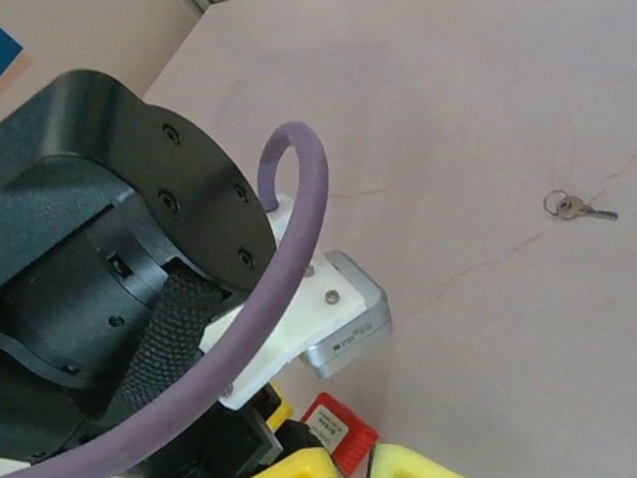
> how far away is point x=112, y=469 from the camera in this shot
approximately 93 millimetres
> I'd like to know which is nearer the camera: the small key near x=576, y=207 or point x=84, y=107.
point x=84, y=107
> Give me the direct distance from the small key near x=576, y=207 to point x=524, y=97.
approximately 108 millimetres
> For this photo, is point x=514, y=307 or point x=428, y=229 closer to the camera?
point x=514, y=307
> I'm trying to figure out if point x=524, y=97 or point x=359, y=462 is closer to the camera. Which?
point x=359, y=462
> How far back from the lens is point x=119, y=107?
approximately 142 millimetres
